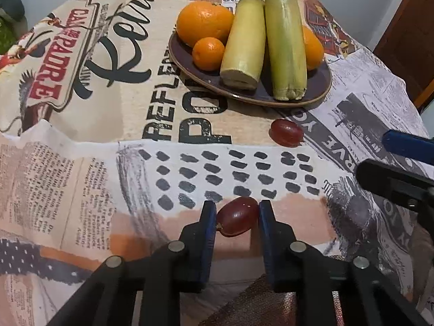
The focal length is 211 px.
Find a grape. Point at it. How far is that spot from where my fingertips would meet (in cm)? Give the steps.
Where the fingertips would meet: at (238, 207), depth ≈ 13.1 cm
Grape: at (237, 216), depth ≈ 11.7 cm
Forward = object depth − fingertip depth = 11.7 − 13.1 = -1.4 cm
Right of the fingertips ≈ -0.1 cm
Down from the fingertips ≈ 0.2 cm
Straight-line distance = √(forward² + right² + down²) = √((-1.4)² + (-0.1)² + 0.2²) = 1.4 cm
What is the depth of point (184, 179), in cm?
13.9
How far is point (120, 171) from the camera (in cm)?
13.4
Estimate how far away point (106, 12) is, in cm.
24.6
